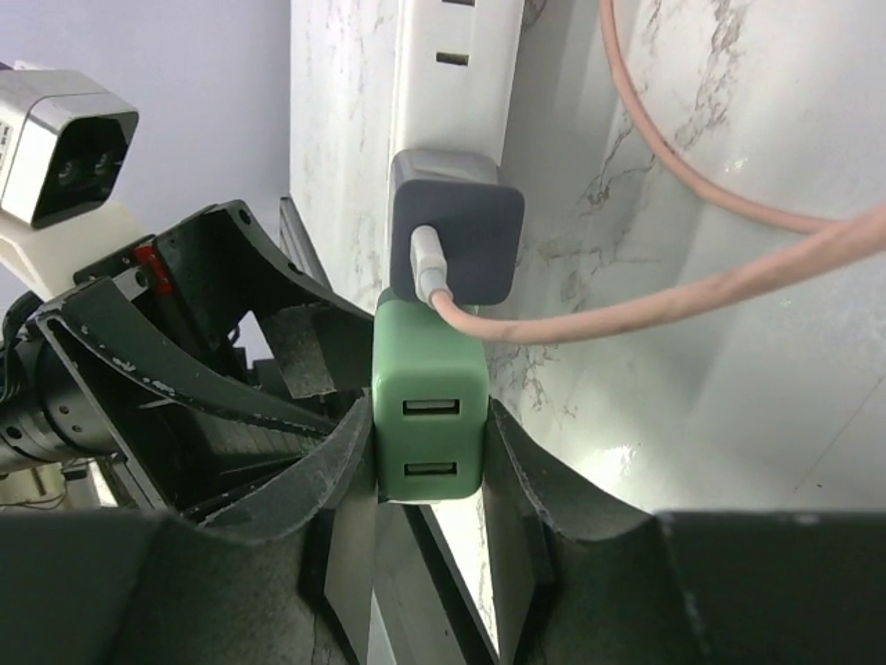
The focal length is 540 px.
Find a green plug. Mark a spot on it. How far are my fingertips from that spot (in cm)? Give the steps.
Where the fingertips would meet: pixel (433, 409), depth ≈ 14.9 cm
Green plug: pixel (429, 367), depth ≈ 11.6 cm
Ahead = object depth - fingertip depth = 11.6 - 14.9 = -3.3 cm
Right of the fingertips ≈ 0.0 cm
Down from the fingertips ≈ -1.4 cm
Straight-line distance = √(ahead² + right² + down²) = √((-3.3)² + 0.0² + (-1.4)²) = 3.6 cm
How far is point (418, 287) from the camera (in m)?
0.10
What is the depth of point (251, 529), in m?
0.07
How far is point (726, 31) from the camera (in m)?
0.11
